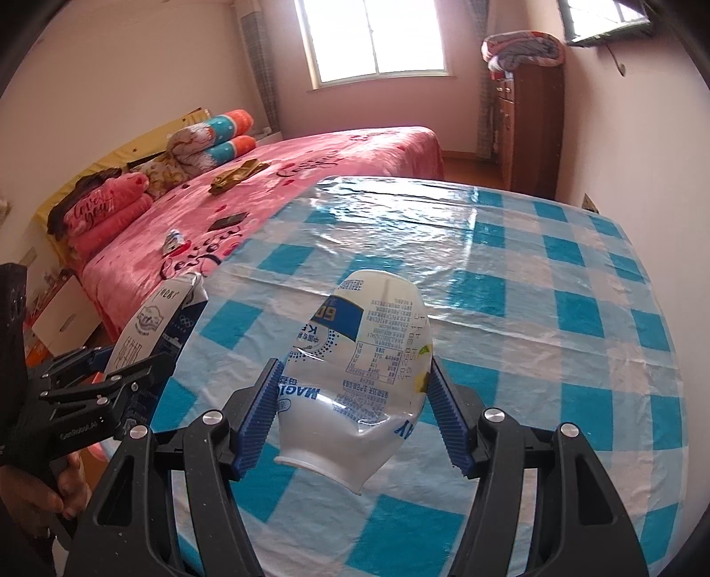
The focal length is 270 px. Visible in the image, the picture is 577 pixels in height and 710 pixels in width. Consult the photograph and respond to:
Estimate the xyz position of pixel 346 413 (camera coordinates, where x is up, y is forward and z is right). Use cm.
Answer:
(-4.4, 9.3, -0.4)

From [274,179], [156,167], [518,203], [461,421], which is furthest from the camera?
[156,167]

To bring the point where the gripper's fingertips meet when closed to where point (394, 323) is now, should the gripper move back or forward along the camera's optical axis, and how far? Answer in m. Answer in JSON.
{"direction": "back", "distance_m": 0.018}

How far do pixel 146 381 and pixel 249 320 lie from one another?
140mm

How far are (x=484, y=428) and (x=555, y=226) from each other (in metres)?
0.378

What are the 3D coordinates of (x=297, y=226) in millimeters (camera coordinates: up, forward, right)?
(100, 388, -89)

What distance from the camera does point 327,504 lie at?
0.134m

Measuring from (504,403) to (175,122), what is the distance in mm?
2891

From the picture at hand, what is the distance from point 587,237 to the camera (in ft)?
0.946

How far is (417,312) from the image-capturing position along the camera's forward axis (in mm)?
114

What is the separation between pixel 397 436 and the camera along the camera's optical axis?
93 mm

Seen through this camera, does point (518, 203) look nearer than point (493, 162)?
Yes

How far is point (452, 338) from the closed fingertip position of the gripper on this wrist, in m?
0.116

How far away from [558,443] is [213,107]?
3232 mm

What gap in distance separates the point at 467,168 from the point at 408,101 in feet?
2.917

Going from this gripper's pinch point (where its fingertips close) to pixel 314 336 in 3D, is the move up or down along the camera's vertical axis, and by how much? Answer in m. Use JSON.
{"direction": "up", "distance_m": 0.019}

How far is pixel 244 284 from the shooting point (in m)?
0.306

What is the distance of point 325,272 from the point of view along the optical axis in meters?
0.301

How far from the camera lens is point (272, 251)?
0.348m

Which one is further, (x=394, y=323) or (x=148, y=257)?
(x=148, y=257)

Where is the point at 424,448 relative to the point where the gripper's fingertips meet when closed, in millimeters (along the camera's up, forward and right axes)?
(-64, 26, 43)

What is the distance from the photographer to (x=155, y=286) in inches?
22.00

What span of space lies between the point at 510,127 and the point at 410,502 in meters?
1.796

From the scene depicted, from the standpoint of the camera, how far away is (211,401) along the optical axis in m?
0.197

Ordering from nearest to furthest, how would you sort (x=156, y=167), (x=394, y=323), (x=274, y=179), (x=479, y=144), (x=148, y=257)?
(x=394, y=323) → (x=148, y=257) → (x=274, y=179) → (x=156, y=167) → (x=479, y=144)

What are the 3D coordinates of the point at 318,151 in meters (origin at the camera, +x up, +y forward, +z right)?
(0.710, 1.220, -0.193)
